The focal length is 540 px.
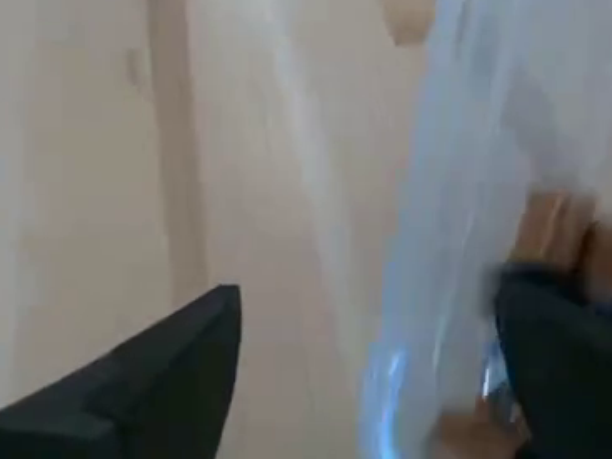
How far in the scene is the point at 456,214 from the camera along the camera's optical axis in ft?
0.56

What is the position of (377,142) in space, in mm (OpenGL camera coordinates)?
(24, 29, -179)

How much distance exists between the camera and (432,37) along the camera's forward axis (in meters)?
0.20

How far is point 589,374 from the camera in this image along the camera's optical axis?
0.247 ft

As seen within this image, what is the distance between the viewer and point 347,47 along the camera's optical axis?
19.5 cm

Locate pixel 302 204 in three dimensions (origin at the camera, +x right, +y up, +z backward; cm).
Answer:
(-0.1, 0.8, -17.0)

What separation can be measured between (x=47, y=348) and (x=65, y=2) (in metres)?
0.13

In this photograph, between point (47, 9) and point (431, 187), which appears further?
point (47, 9)

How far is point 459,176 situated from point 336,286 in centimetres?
5.5

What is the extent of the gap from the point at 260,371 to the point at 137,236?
56 millimetres

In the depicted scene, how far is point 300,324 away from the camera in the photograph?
0.16 m

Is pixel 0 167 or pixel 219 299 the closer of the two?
pixel 219 299

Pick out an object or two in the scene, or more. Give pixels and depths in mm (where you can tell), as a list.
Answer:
- clear wall (464, 249)
- batteries (596, 276): 118 mm

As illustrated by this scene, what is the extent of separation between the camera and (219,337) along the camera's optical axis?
8.5 centimetres

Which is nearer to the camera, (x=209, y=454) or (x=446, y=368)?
(x=209, y=454)

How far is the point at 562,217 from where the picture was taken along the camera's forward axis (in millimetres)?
121

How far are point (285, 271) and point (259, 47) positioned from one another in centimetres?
8.6

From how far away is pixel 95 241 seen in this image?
16.6cm
